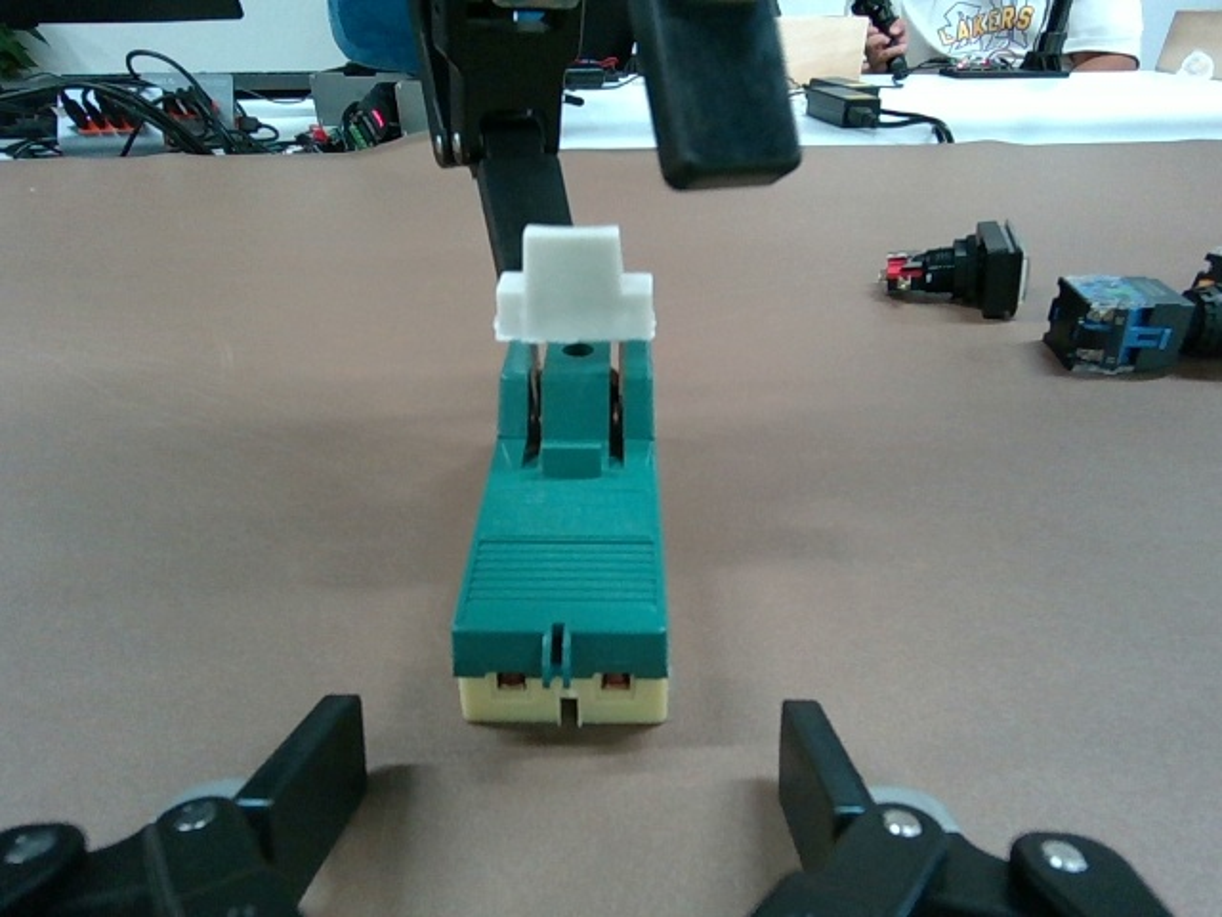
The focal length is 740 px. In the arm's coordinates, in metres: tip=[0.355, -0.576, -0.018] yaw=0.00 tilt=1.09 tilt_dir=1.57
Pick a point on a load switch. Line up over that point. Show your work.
Load switch: pixel (562, 574)
Going straight down, the gripper lands at: (570, 746)
Offset right in the picture ~ -0.001 m
Offset up in the picture ~ 0.015 m
Picture right, in the arm's axes = (cos(yaw), sin(yaw)) = (cos(0.00), sin(0.00)) = (1.000, 0.000)
Picture up, in the arm's axes = (-sin(yaw), cos(yaw)) = (0.000, 1.000)
Move = offset right * picture right + offset up * picture up = -0.001 * (1.000, 0.000) + 0.015 * (0.000, 1.000) = (-0.001, 0.015) m
Target = tip + move = (0.355, -0.576) + (-0.001, 0.015) = (0.354, -0.561) m
Distance to move = sqrt((-0.001)**2 + 0.015**2) = 0.015 m
Lined up already (within 0.02 m)? 0.015 < 0.02, so yes
